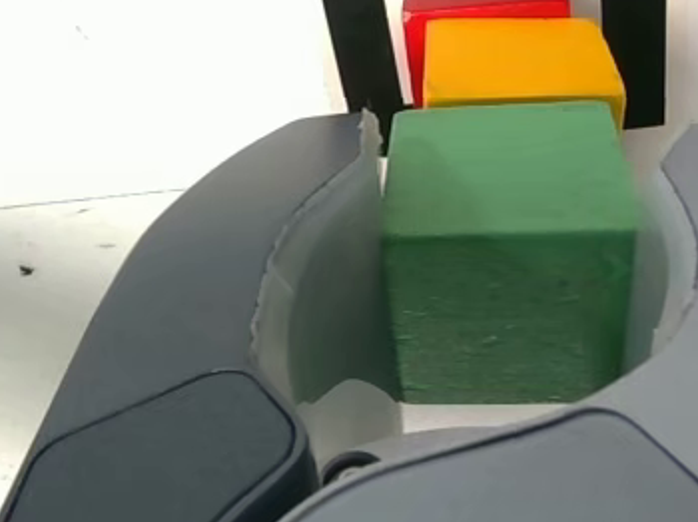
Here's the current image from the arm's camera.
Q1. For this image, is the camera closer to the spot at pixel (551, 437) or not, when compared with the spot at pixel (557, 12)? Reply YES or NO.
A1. YES.

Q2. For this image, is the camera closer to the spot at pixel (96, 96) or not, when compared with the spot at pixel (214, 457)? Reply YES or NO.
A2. NO.

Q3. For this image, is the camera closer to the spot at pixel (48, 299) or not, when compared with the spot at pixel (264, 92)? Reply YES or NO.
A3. NO.

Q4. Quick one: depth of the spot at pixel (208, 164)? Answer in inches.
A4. Roughly 10.4 inches.

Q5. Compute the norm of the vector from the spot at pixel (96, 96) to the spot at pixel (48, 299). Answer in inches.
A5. Roughly 3.9 inches.

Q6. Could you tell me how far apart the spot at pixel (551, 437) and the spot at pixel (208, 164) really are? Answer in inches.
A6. Roughly 8.6 inches.

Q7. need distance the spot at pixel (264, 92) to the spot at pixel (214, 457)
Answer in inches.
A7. Roughly 7.4 inches.

